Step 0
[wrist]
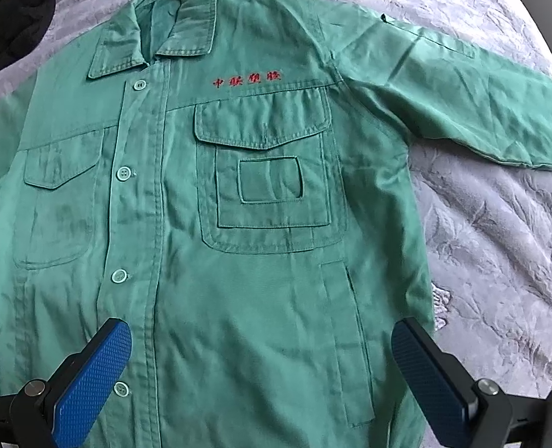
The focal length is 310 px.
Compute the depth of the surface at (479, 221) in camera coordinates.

26.2 centimetres

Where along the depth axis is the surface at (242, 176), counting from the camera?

28.2 centimetres

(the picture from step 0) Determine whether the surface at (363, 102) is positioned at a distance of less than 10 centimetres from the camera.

no

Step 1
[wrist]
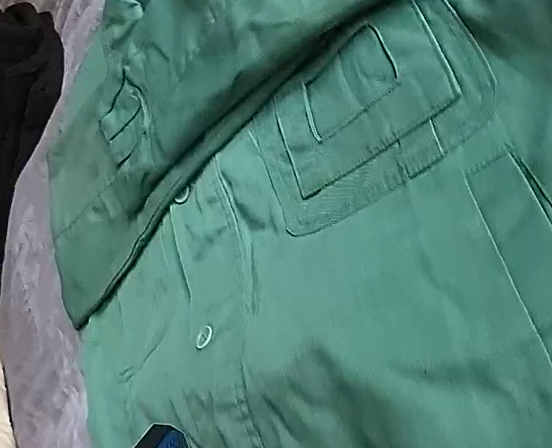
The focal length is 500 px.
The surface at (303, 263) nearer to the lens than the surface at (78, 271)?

yes

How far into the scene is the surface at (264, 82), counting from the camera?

28.1 centimetres

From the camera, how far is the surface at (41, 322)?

57.5 centimetres

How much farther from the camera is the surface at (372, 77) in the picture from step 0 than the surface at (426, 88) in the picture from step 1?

8.9 centimetres

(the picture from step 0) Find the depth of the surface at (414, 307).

23.3 centimetres

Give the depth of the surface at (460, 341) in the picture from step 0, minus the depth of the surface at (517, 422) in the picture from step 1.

8.9 centimetres

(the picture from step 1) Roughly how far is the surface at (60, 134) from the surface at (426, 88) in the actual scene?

46.1 centimetres

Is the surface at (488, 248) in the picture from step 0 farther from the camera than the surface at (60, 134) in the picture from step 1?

no

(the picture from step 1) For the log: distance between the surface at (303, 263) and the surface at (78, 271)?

32.0 centimetres

